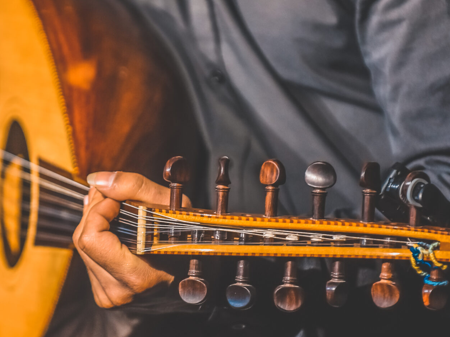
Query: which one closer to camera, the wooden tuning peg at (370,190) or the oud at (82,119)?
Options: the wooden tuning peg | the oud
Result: the wooden tuning peg
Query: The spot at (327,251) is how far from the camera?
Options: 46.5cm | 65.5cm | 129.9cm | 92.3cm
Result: 46.5cm
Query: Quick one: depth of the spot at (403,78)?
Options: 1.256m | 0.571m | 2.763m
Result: 0.571m
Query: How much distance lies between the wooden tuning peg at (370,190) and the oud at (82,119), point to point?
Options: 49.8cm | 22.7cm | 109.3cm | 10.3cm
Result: 22.7cm
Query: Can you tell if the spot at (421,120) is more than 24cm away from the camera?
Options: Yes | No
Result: Yes
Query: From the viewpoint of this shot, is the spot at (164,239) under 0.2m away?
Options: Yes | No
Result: No
